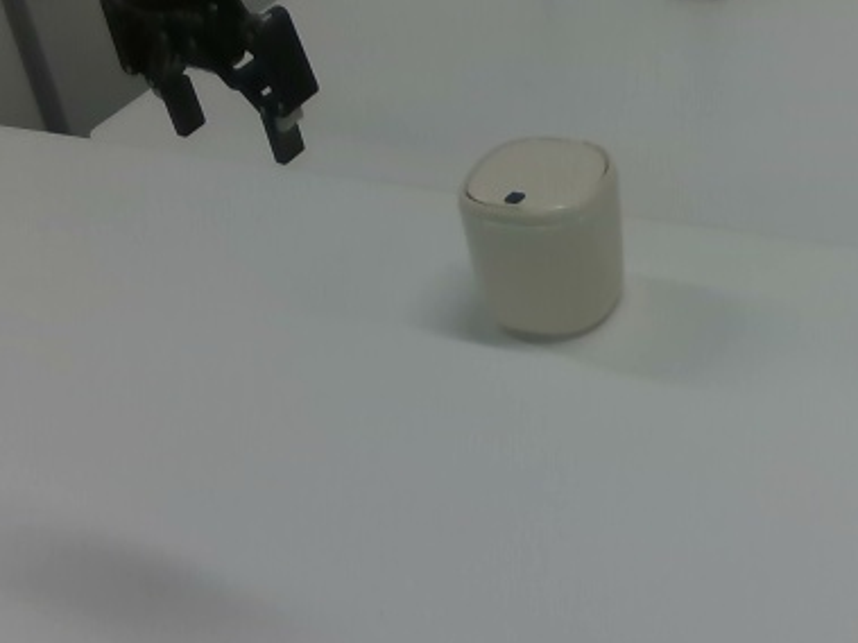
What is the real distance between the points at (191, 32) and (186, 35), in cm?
0.3
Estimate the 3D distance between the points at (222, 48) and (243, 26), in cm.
2.4
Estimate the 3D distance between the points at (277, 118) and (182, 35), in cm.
7.7
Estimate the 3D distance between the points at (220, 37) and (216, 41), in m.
0.007
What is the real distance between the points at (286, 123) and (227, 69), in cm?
4.9
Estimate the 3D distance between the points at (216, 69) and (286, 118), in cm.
5.1
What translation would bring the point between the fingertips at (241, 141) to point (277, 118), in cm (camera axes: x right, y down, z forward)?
3.3, -0.9, -5.3
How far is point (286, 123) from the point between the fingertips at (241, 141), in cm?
6.3
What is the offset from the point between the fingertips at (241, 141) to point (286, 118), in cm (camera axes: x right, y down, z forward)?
3.8, -0.9, -5.1
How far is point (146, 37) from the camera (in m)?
0.900
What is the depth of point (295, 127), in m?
0.856
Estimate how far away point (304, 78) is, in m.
0.829
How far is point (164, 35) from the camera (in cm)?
83.7
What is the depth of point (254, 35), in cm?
79.7
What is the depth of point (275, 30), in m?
0.805
